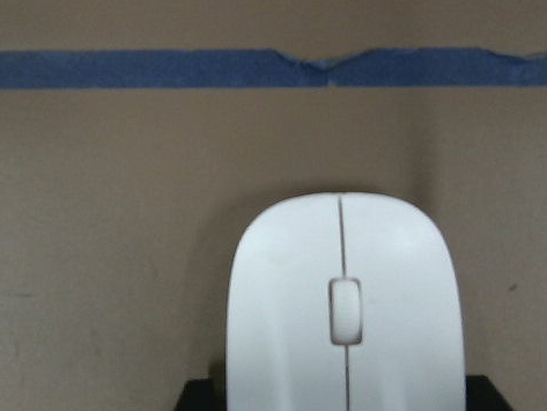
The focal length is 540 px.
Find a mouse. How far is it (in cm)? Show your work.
Pixel: (345, 357)
Endpoints: (227, 338), (462, 338)
Apparent span = 462 − 227 = 235 px
Real span ≈ 5.7 cm
Depth = focal length × real span ÷ apparent span = 540 × 5.7 ÷ 235 = 13.1 cm
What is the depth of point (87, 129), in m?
0.14
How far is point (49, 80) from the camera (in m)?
0.14
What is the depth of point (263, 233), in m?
0.13
